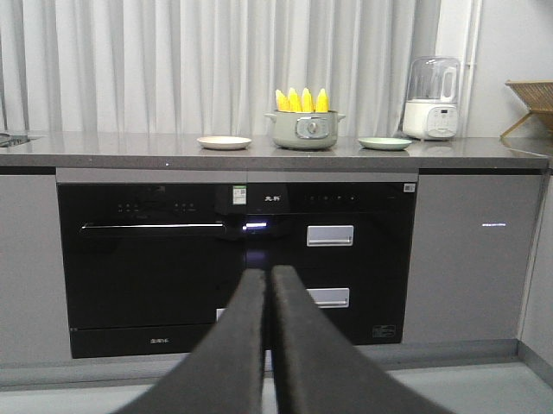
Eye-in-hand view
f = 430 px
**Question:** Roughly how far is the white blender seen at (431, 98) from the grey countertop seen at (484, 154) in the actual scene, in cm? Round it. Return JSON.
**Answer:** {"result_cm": 47}

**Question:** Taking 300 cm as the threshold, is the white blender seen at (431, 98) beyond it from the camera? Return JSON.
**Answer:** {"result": false}

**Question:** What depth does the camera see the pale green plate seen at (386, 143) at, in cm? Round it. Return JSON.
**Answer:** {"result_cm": 157}

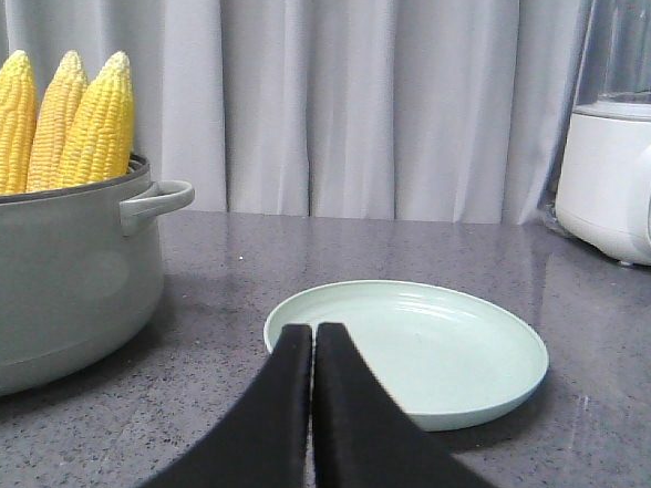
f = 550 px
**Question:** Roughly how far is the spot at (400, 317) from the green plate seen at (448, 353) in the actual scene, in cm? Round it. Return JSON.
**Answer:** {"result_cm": 6}

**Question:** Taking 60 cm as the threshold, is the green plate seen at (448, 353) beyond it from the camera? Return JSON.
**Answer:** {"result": false}

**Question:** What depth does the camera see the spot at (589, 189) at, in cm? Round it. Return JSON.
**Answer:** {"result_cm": 66}

